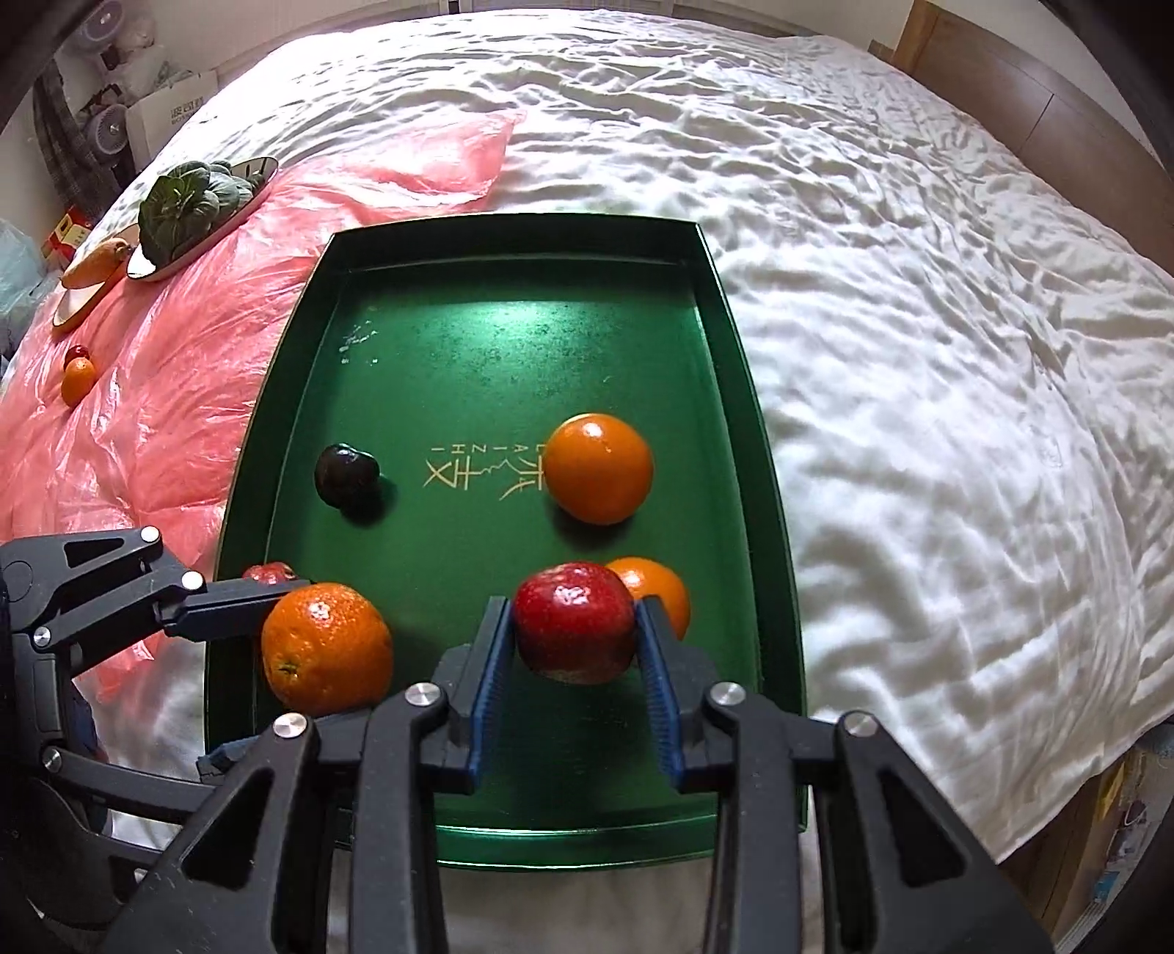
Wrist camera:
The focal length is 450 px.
Which is it for the tray seen at (438, 346) to reach the red fruit seen at (572, 610): farther from the camera, or closer to it? closer
is the red fruit seen at (572, 610) too wide for a gripper opening of 1 centimetre? yes
Which horizontal direction does the orange seen at (323, 637) take toward the red fruit seen at (572, 610) in this image, right or left? right
To be at the tray seen at (438, 346), must the orange seen at (323, 637) go farther from the camera or closer to it? farther
To get the tray seen at (438, 346) onto the red fruit seen at (572, 610), is the required image direction down or up? down
Vertically in the image, from the tray seen at (438, 346) to the orange seen at (323, 637): up or down? down
